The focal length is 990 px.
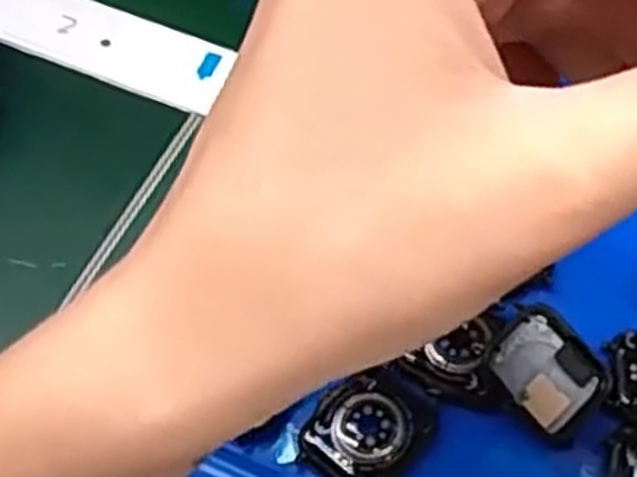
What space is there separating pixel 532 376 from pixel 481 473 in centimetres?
3.8

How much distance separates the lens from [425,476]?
336mm

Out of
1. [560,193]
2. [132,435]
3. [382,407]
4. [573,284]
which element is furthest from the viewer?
[573,284]

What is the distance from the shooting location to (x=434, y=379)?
345mm

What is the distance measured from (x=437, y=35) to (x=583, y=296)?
251mm

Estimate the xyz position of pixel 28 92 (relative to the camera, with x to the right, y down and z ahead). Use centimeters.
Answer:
(-12.6, -6.4, 44.4)

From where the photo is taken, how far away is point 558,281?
370mm

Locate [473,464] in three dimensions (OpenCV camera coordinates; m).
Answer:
(0.054, 0.078, 0.337)

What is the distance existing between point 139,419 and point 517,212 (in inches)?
2.68

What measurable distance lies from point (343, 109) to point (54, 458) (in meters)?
0.080

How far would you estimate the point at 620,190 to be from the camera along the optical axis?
0.459 ft

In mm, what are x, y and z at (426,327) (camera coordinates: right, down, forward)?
(16, 13, 147)

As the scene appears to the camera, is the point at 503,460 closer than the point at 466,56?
No

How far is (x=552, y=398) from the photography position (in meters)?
0.342

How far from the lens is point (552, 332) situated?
0.349 meters

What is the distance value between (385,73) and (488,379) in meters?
0.222

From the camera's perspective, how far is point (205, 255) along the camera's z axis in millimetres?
147

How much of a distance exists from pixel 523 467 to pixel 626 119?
0.222 m

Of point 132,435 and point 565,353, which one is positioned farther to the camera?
point 565,353

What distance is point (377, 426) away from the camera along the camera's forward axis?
335 mm

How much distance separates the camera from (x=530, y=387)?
1.123ft

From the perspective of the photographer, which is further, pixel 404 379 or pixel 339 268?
pixel 404 379

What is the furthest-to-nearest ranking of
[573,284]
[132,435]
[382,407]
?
[573,284] > [382,407] > [132,435]
